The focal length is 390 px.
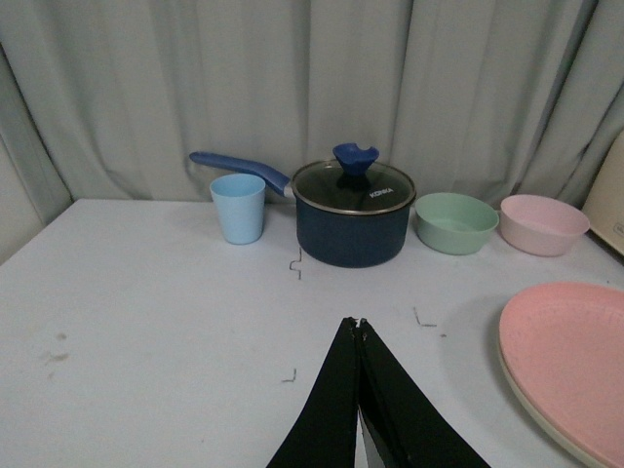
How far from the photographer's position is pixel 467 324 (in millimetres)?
447

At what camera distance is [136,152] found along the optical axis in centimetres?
61.1

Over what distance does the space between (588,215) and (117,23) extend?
0.725 m

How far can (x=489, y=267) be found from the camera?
0.538m

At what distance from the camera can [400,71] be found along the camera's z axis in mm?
518

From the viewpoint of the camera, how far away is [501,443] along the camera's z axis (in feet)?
1.073

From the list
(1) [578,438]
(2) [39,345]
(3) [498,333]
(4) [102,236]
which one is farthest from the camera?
(4) [102,236]

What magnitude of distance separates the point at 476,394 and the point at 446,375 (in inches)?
1.23

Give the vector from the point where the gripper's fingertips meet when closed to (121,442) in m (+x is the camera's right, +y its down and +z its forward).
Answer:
(-0.171, 0.151, 0.226)

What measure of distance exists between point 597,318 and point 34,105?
78.2 centimetres

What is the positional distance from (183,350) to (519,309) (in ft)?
1.186

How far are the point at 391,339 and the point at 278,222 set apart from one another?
0.280 m

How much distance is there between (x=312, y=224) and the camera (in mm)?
514

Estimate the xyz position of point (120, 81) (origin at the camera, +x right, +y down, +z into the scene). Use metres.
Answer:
(-0.266, -0.220, 0.536)

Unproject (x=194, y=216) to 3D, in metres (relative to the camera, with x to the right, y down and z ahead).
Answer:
(-0.192, -0.037, 0.636)

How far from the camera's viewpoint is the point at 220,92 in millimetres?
543

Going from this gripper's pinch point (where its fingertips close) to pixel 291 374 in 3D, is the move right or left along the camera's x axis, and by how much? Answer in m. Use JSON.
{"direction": "left", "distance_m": 0.030}

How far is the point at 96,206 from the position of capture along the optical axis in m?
0.660

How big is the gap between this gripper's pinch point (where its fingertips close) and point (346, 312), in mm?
367

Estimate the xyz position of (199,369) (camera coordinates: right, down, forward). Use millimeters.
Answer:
(-113, 130, 390)

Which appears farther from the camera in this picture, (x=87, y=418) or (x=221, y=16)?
(x=221, y=16)

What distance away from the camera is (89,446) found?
1.064 ft

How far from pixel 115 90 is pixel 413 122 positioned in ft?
1.407

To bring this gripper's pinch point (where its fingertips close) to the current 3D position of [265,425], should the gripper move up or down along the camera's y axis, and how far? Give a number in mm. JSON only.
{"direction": "down", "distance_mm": 142}

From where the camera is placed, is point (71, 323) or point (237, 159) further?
point (237, 159)

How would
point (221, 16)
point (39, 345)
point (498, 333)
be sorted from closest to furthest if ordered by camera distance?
point (498, 333) → point (39, 345) → point (221, 16)

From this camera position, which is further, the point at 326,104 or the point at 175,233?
the point at 175,233
